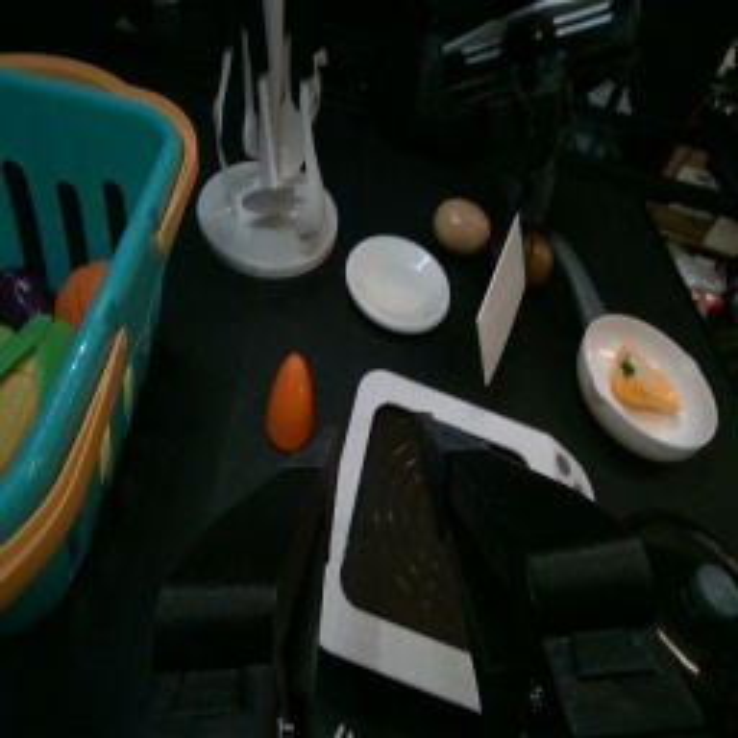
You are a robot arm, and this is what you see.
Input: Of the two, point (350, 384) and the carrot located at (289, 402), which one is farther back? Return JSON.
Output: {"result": "point (350, 384)"}
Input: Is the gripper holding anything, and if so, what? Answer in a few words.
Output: Nothing, it seems to be empty.
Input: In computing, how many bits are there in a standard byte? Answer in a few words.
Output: Eight bits
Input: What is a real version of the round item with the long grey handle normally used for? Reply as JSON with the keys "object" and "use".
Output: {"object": "frying pan", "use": "frying food"}
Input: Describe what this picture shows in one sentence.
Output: A black gripper reaches over a dark table set with toy kitchen items, including a stove top, a small pan, a plate, a utensil stand, pretend food and a teal basket.
